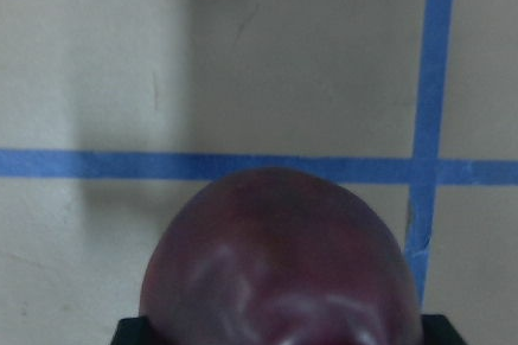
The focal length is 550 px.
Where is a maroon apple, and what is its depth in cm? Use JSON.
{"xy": [280, 305], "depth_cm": 11.7}
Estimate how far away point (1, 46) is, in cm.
18.2
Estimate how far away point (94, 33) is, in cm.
18.4
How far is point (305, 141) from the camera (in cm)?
19.9
